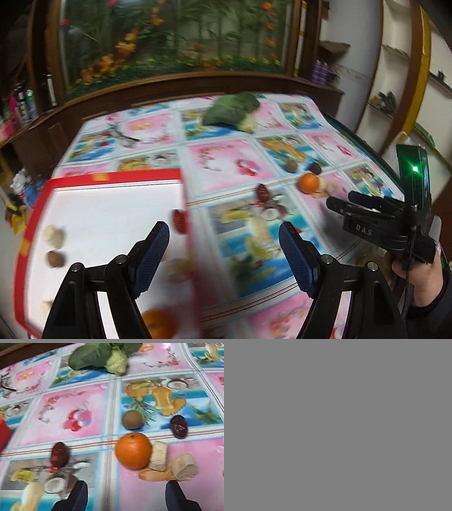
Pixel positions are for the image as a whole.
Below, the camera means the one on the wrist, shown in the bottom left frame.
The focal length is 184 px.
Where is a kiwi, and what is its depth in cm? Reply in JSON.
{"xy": [132, 419], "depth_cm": 18.7}
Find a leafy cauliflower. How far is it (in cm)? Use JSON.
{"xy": [110, 350], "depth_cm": 27.2}
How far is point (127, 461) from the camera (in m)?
0.149
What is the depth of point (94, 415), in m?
0.224
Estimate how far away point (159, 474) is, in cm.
15.4
